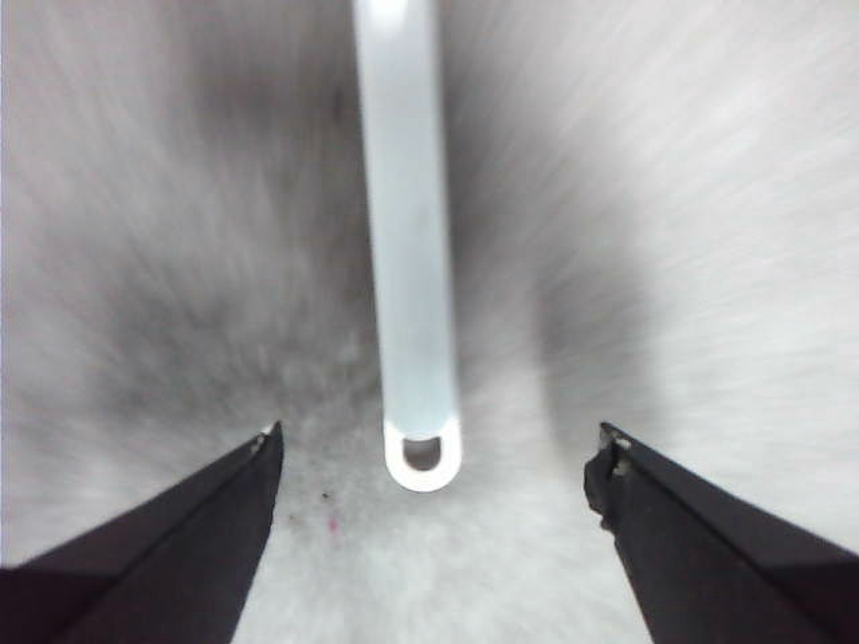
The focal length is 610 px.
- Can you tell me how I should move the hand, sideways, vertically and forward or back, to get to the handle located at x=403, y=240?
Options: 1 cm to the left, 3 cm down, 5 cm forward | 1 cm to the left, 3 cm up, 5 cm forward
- 1 cm to the left, 3 cm up, 5 cm forward
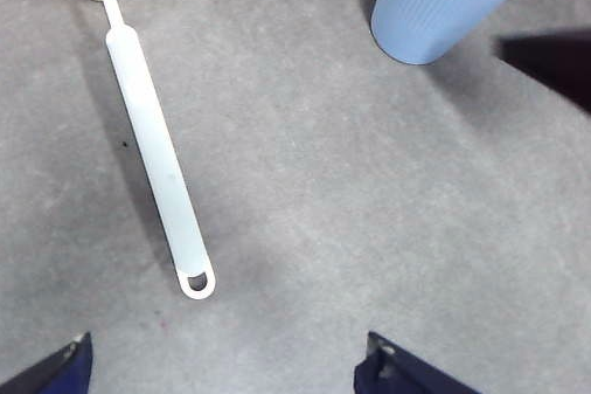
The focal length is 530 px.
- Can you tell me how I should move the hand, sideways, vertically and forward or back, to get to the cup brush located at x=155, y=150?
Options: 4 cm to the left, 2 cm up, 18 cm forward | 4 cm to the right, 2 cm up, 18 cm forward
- 4 cm to the left, 2 cm up, 18 cm forward
